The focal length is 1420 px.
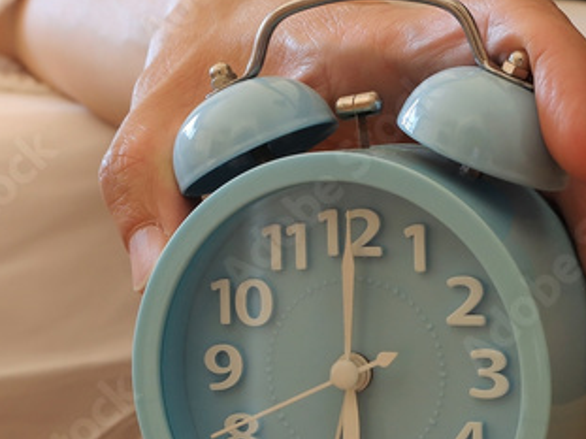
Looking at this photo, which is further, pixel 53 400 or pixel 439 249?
pixel 53 400

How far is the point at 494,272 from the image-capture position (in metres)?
0.47

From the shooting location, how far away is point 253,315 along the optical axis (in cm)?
52

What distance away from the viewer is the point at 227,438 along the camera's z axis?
0.52 metres

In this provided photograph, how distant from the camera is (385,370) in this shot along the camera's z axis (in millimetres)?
504

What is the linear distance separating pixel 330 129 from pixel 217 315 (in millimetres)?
81

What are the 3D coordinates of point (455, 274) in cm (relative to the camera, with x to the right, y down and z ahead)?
(5, 2, 49)

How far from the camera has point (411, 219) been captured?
1.63ft

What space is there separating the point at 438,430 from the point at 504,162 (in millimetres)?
97

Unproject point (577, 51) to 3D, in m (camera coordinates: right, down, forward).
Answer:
(0.10, -0.06, 0.49)

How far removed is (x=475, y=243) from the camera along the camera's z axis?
18.6 inches

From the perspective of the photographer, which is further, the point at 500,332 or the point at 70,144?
the point at 70,144

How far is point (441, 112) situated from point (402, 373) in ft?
0.32

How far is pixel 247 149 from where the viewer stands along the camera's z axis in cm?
49

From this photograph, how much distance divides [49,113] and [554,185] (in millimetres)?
403

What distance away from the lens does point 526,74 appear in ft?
1.64

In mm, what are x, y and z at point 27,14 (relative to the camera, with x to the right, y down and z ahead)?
(-168, -130, 879)

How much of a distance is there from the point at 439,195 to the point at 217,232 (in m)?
0.08

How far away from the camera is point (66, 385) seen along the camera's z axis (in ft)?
2.54

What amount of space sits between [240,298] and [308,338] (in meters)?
0.03
